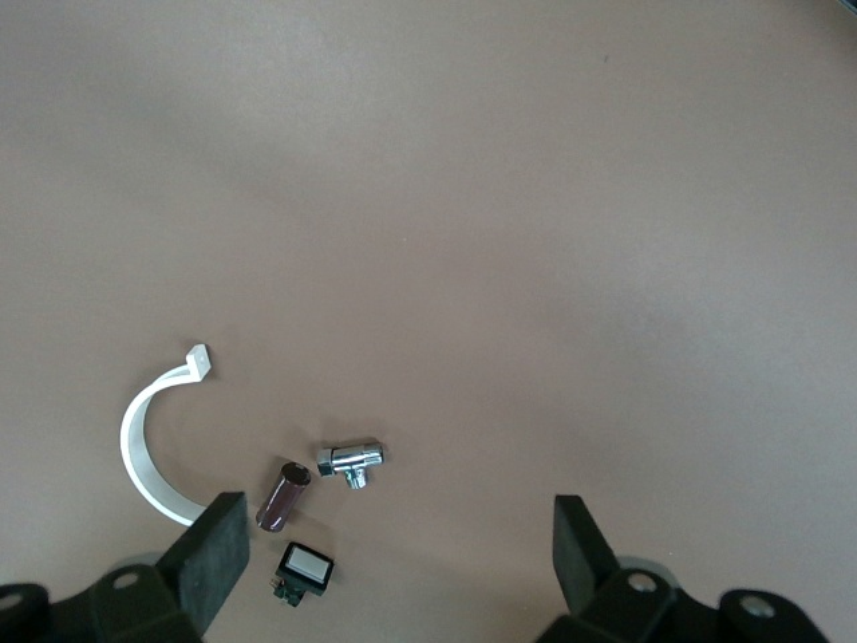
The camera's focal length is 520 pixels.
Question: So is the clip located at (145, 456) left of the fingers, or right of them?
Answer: With respect to the fingers, the clip located at (145, 456) is located on the left.

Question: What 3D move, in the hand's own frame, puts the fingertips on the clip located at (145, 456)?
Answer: In the end effector's own frame, reaching the clip located at (145, 456) takes a move of 262 mm left, 88 mm down and 316 mm forward.

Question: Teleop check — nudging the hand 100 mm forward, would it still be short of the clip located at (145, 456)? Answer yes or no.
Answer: Yes

